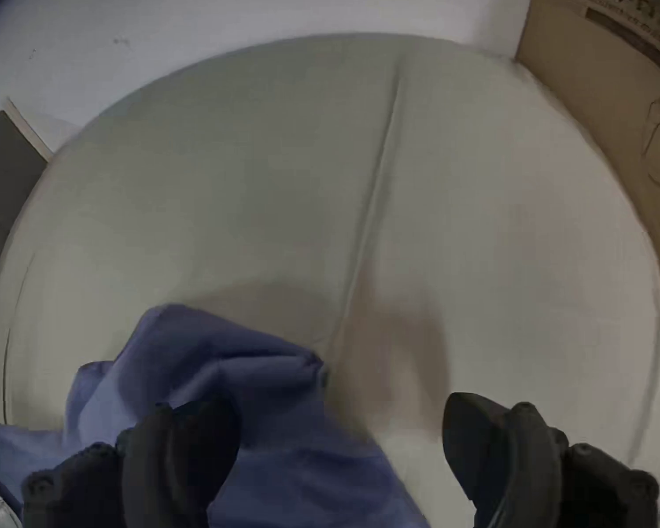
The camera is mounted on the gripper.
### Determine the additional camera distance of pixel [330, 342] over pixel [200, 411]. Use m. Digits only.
0.04

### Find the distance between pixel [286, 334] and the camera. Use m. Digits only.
0.11

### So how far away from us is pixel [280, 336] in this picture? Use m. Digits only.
0.11

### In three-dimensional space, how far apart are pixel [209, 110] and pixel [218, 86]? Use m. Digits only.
0.08

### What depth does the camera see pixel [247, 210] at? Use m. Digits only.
0.15

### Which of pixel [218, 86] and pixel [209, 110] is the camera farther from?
pixel [218, 86]

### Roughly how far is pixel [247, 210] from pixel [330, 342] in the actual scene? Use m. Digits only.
0.09

